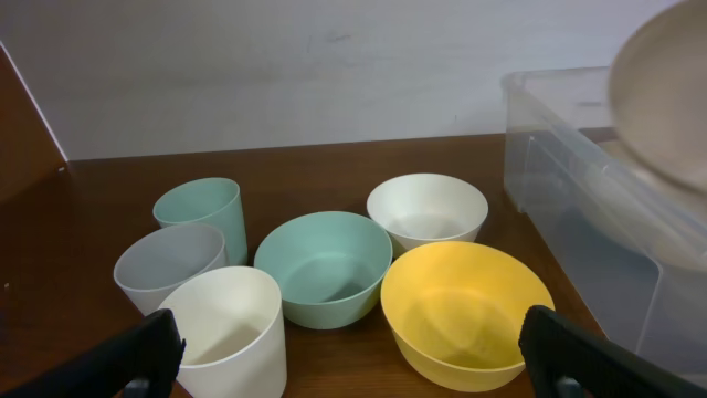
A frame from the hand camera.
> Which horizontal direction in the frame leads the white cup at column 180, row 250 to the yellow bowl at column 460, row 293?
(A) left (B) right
B
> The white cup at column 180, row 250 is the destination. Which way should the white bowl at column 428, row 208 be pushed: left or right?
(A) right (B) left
B
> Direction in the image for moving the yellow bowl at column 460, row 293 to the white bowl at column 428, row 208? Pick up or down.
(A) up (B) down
A
